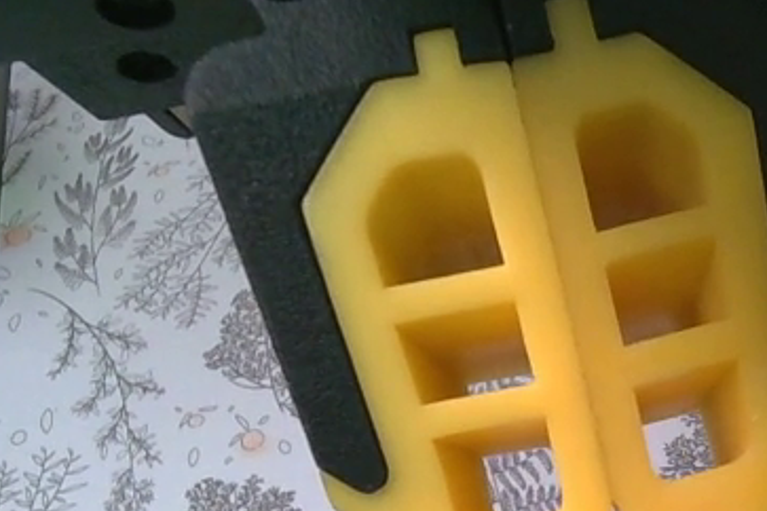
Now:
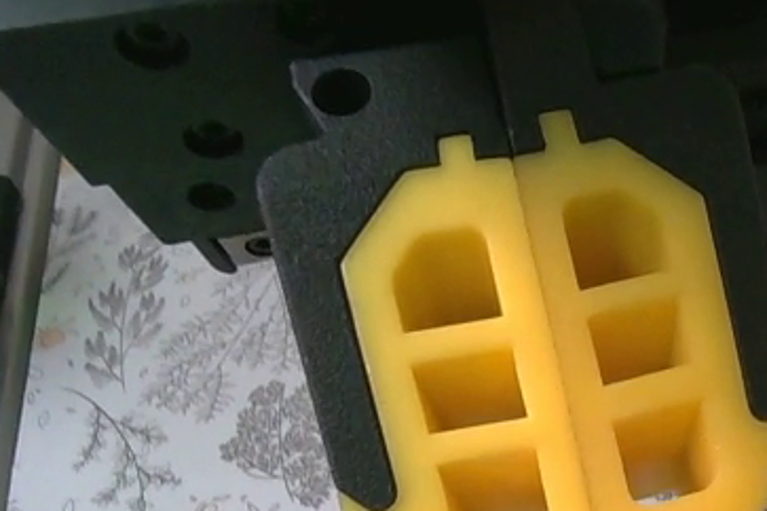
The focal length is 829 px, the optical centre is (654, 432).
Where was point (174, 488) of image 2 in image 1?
[157, 398]
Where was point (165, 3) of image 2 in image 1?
moved
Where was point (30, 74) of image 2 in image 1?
moved
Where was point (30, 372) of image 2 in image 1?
out of view
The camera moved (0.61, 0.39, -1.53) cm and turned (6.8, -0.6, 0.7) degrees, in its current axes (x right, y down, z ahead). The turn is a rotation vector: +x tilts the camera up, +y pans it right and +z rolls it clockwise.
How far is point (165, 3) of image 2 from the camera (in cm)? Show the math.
In image 1: it moved, so can't triangulate
Depth ≈ 8.5 cm
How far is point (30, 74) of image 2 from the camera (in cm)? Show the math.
In image 1: it moved, so can't triangulate
Depth ≈ 8.7 cm
